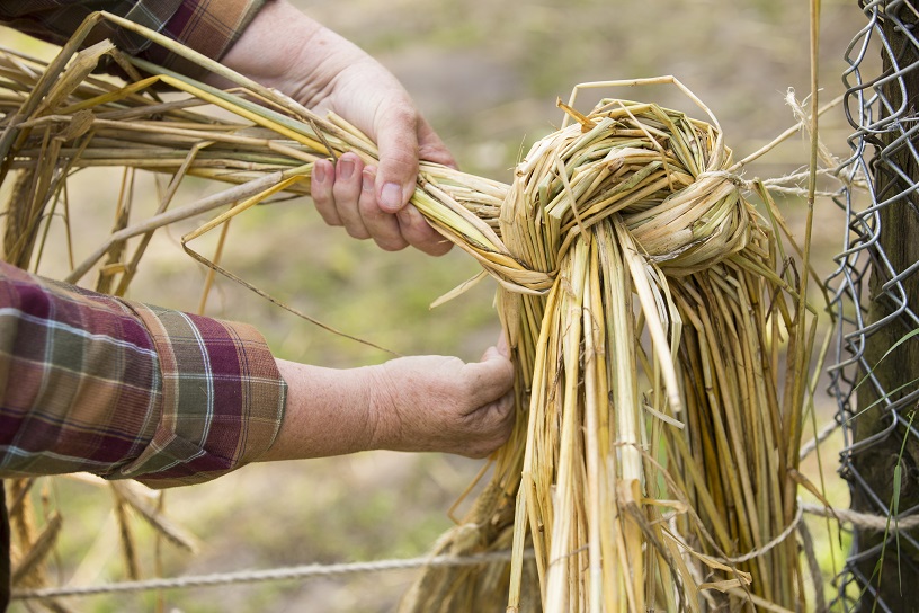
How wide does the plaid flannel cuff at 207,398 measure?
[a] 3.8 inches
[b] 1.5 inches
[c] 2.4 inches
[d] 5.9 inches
a
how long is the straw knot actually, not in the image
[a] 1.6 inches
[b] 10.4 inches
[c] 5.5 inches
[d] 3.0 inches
c
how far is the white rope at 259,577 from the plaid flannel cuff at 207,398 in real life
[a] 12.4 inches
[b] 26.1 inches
a
